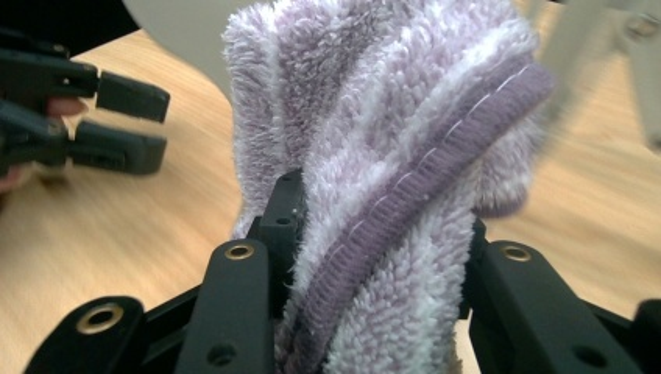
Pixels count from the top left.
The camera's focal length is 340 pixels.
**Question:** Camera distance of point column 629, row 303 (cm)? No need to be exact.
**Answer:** 16 cm

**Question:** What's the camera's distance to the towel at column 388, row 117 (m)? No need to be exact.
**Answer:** 0.07 m

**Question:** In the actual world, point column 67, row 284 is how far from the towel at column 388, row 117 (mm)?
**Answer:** 199 mm

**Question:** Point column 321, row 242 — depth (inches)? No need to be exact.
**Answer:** 3 in

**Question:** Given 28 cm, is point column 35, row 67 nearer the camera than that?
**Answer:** Yes

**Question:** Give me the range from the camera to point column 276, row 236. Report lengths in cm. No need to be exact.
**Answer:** 8 cm

